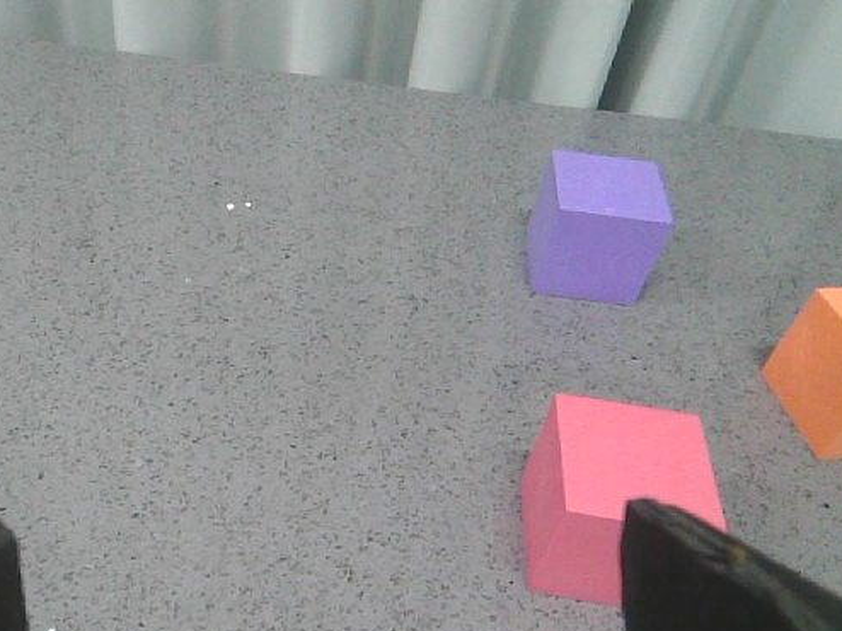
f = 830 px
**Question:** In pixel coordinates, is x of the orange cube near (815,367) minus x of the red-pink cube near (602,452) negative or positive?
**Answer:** Positive

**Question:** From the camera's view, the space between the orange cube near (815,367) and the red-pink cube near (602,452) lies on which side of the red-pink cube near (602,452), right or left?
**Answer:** Right

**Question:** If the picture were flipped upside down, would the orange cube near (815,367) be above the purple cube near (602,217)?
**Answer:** Yes

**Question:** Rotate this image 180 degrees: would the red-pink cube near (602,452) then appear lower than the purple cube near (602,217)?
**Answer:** No

